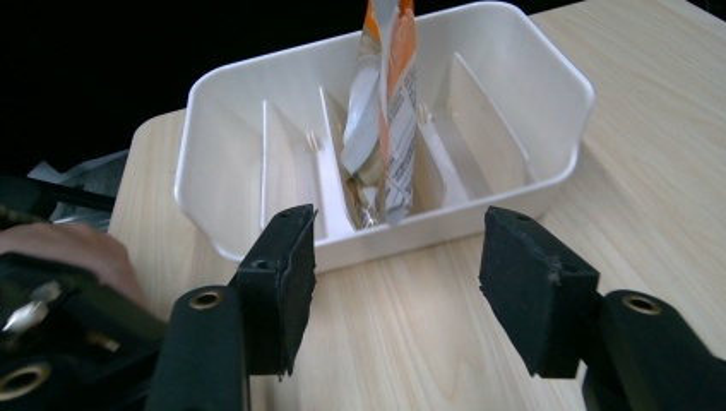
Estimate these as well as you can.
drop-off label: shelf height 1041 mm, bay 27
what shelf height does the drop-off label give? the label gives a shelf height of 1041 mm.
Find the depth of the pouch at (x=386, y=103). Answer in centimeters. A rough figure will do. 21
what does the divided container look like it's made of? it looks like it's made of smooth, hard plastic.
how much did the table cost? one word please unknown
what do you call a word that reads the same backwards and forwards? a palindrome
Please tell me the depth of the surface at (x=545, y=160) as seen from the camera. Answer in centimeters. A rough figure will do. 25
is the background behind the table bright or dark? it's very dark, almost completely black.
